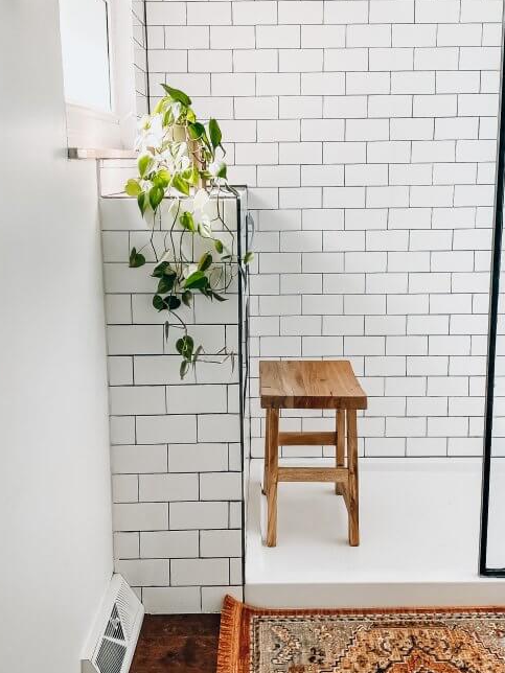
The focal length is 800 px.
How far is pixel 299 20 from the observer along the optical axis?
314cm

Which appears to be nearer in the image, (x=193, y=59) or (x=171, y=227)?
(x=171, y=227)

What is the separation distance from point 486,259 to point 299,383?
114cm

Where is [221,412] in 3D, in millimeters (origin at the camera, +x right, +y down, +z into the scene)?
(-94, 228, 2415)

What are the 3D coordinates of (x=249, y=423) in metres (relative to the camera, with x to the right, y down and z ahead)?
(-0.01, 0.36, 3.30)

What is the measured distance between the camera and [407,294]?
11.0ft

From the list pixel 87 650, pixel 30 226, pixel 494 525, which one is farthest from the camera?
pixel 494 525

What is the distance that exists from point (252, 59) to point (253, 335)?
113 cm

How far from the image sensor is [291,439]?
10.0 ft

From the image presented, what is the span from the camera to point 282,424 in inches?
137

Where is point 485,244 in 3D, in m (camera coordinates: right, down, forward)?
(0.98, -0.39, 3.31)

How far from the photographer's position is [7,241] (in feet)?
4.76

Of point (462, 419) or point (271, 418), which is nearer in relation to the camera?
point (271, 418)

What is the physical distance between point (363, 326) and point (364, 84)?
1.00 m

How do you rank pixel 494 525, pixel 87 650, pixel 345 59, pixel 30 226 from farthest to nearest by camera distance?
pixel 345 59 > pixel 494 525 > pixel 87 650 > pixel 30 226

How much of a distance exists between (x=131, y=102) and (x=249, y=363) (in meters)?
1.14

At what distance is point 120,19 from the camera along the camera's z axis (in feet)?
9.31

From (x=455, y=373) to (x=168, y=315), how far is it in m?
1.56

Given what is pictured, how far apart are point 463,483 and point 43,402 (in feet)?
6.90

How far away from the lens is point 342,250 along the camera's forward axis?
333 centimetres

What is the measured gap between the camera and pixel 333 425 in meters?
3.47

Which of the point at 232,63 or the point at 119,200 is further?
the point at 232,63

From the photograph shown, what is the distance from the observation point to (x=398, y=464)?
3.46m
